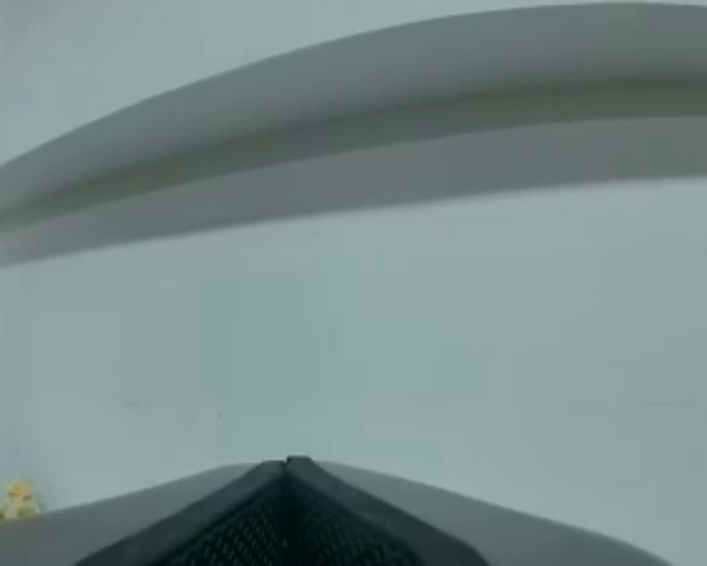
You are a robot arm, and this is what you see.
From the camera, how far is the point at column 157, row 106? A rough figure will do.
=> 46 centimetres
How much extra distance from the camera does the point at column 99, row 391 have compared with the point at column 91, row 69? A rough figure will do.
=> 9 centimetres
Please determine whether the point at column 235, row 217 is closer to the camera than the point at column 426, row 71. True or false?
=> false
Is the point at column 514, row 237 less than 82 centimetres out from the lens? True or false?
=> true
How far is the point at column 361, row 318 from me, looking through this camera? A rough figure will do.
=> 50 centimetres
